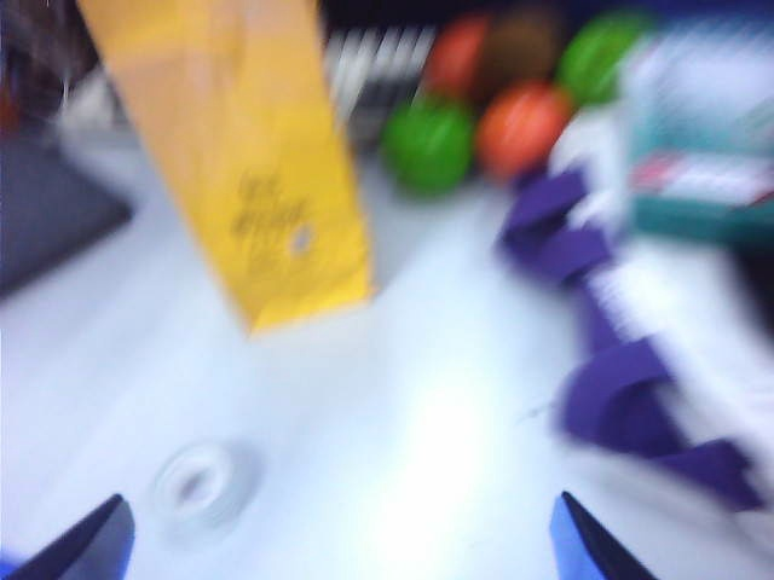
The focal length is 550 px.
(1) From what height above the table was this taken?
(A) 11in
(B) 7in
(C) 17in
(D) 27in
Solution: A
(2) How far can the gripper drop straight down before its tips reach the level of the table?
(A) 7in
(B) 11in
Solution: A
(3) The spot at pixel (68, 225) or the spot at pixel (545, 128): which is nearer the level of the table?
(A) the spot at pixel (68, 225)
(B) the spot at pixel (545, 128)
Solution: A
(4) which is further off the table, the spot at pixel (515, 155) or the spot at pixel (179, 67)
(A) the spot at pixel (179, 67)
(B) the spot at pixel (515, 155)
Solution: A
